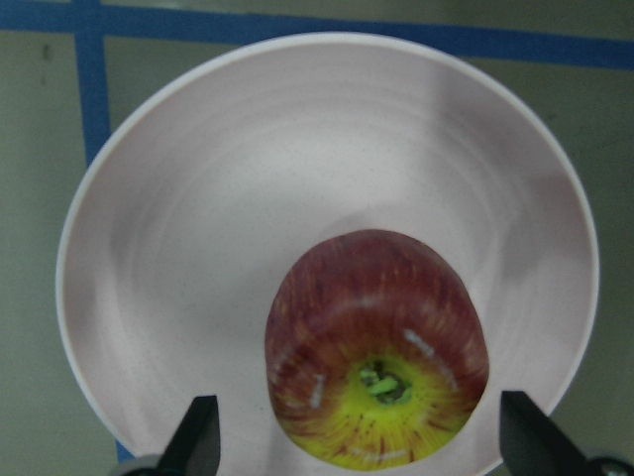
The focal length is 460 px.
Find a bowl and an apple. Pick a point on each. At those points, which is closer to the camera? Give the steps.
Bowl: at (298, 141), depth ≈ 16.8 cm
Apple: at (377, 357), depth ≈ 12.7 cm
Depths: 12.7 < 16.8
Closer to the camera: apple
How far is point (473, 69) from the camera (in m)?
0.143
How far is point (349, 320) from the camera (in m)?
0.125
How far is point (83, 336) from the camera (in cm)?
17.3
